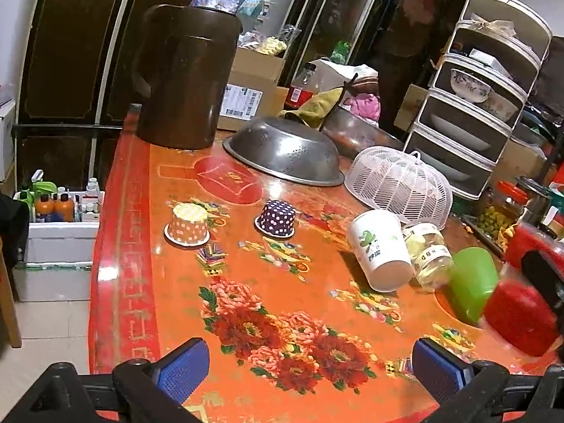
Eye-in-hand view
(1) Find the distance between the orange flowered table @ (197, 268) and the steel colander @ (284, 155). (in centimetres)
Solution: About 35.3 centimetres.
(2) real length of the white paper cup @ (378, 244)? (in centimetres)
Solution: About 10.1 centimetres.
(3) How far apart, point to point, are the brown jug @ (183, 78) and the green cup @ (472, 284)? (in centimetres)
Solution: About 55.5 centimetres.
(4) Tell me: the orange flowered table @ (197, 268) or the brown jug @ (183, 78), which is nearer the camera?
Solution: The orange flowered table.
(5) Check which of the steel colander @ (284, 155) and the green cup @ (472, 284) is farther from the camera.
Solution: The steel colander.
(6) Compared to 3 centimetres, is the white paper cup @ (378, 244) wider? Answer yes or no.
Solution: Yes.
